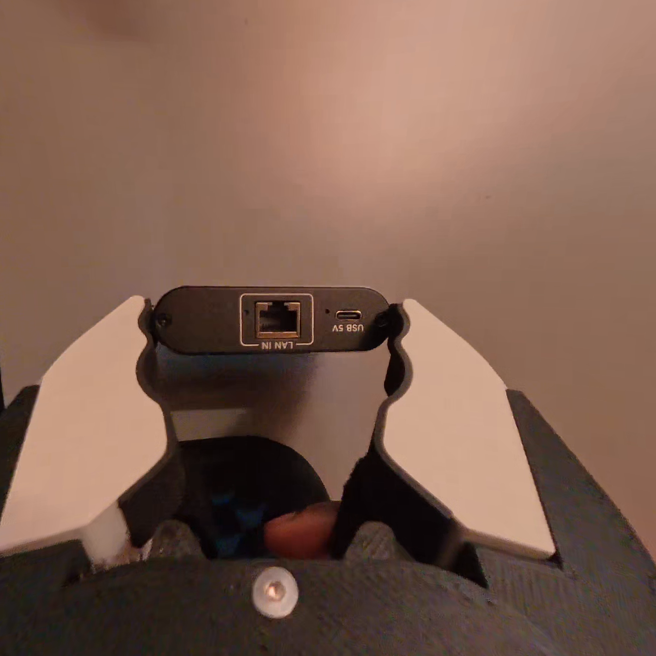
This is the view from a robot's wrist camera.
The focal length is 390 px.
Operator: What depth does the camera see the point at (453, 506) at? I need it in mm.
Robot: I'd say 68mm.
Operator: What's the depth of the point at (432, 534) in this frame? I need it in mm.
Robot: 68mm or so.
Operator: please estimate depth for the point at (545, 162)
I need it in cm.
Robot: Depth: 21.4cm.
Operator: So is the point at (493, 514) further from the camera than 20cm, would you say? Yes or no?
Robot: No.
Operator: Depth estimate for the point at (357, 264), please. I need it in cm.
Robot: Roughly 18.7cm.
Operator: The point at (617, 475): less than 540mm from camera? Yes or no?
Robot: Yes.
